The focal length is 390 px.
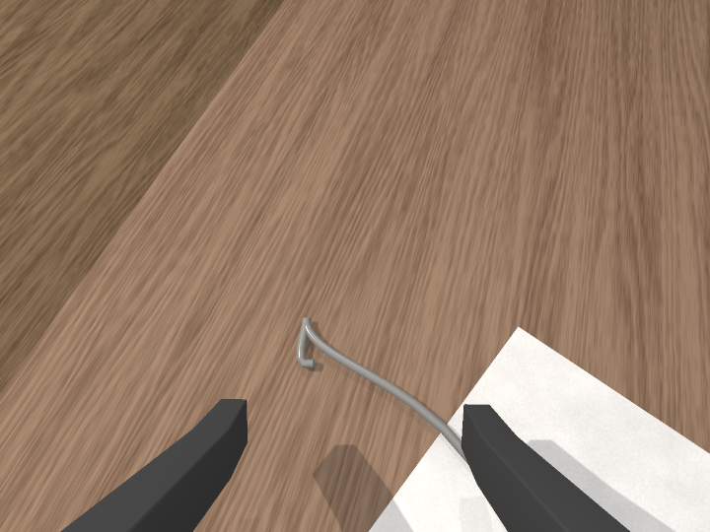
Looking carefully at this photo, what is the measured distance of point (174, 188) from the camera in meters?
0.244

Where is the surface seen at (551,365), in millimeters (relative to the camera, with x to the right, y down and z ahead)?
(84, 42, 168)

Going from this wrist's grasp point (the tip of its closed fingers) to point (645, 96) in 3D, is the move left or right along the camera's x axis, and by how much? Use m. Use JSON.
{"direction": "right", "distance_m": 0.177}

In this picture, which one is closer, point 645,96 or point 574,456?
point 574,456

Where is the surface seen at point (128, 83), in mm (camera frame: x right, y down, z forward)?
(-197, -160, 342)

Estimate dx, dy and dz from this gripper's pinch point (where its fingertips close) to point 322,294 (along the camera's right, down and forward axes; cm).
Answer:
(-1.6, -4.0, 6.3)

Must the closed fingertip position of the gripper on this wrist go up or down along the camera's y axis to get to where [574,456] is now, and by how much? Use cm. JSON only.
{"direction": "down", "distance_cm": 1.9}

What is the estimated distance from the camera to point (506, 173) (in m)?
0.221

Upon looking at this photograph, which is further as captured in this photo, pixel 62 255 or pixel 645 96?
pixel 62 255

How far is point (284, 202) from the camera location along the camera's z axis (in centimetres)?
22.9

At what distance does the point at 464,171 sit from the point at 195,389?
18.2cm

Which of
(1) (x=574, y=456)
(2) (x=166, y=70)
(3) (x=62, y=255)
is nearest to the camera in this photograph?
(1) (x=574, y=456)

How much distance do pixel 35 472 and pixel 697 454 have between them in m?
0.269

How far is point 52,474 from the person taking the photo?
17.0cm

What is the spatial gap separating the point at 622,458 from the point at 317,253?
0.518ft

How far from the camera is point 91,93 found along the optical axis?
31.2 centimetres

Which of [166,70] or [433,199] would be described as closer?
[433,199]

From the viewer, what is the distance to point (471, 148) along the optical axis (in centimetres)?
23.3

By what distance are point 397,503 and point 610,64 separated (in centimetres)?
28.8

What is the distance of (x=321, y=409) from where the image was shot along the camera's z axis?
17.1 cm

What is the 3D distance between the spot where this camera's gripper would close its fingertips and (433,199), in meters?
0.132

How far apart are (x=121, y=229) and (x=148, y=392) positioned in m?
0.104

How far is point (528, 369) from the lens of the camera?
168mm

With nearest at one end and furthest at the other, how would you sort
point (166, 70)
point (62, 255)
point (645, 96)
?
point (645, 96)
point (62, 255)
point (166, 70)

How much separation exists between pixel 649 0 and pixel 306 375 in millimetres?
353

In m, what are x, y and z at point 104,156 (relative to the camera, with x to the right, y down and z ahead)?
(-0.215, -0.094, 0.336)

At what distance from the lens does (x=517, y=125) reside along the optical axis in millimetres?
238
